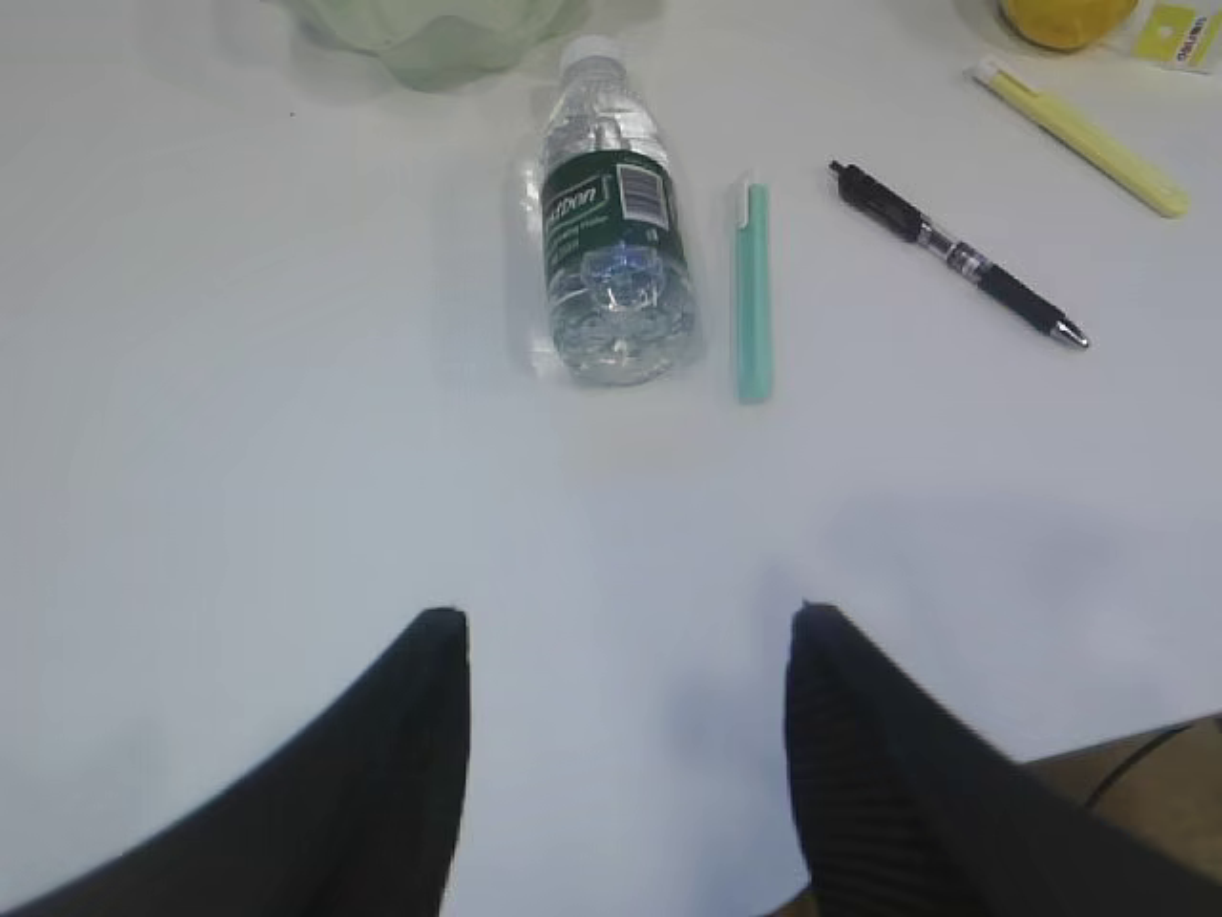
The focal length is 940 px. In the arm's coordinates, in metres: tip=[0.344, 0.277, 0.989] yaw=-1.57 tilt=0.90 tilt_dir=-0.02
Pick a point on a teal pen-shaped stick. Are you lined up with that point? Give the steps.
Teal pen-shaped stick: at (753, 297)
Going straight down, the gripper lands at: (601, 866)
Gap right in the image ~ 0.066 m
Gap up in the image ~ 0.230 m
Image right, in the arm's axes = (cos(yaw), sin(yaw)) = (cos(-1.57), sin(-1.57)) = (0.001, -1.000)
Image up, in the arm's axes = (-sin(yaw), cos(yaw)) = (1.000, 0.001)
Move = gap right * image right + gap up * image up = 0.066 * (0.001, -1.000) + 0.230 * (1.000, 0.001) = (0.230, -0.066) m
New position = tip + move = (0.344, 0.277) + (0.230, -0.066) = (0.574, 0.211) m
Distance to move = sqrt(0.230**2 + (-0.066)**2) = 0.239 m
Lined up (within 0.02 m)? 0.239 >= 0.02, so no
